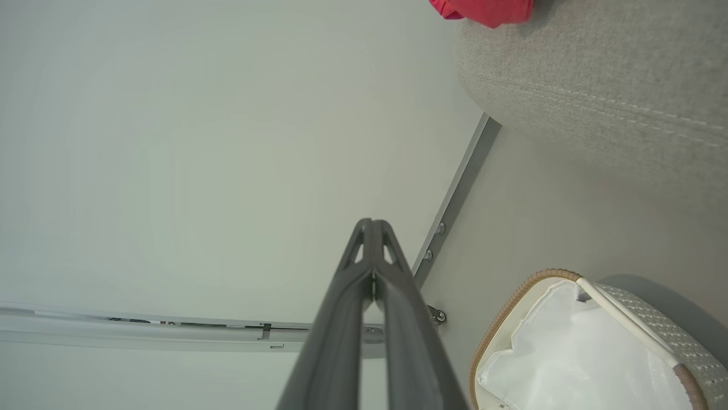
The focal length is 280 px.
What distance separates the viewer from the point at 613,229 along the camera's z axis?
0.425 meters

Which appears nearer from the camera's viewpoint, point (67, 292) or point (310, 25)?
point (310, 25)

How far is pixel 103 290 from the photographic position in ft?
2.335

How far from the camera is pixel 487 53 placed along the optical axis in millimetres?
263

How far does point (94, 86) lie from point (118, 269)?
449mm

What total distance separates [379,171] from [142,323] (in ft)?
2.486

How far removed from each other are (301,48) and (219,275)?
60.9cm

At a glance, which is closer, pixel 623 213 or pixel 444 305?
pixel 623 213

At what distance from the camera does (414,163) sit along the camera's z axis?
0.698 metres

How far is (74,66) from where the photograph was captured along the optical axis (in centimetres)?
47.4

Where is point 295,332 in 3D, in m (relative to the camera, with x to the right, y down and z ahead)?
(-0.210, 0.397, 0.860)

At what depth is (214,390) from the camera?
635mm

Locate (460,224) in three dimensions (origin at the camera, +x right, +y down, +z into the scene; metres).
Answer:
(0.280, 0.058, 0.804)

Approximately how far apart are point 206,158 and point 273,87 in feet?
0.705

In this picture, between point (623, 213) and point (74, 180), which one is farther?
point (74, 180)

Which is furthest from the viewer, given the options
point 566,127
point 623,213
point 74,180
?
point 74,180

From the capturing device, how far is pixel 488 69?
0.266 metres

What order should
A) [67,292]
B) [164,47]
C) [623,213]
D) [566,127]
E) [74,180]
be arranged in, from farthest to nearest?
[67,292]
[74,180]
[164,47]
[623,213]
[566,127]

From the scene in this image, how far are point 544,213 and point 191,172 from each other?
748mm

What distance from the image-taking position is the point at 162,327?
2.384ft

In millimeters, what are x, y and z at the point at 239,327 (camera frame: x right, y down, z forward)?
(-377, 374, 844)

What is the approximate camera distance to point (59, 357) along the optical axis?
0.590 m

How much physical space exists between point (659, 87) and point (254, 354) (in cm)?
87.6
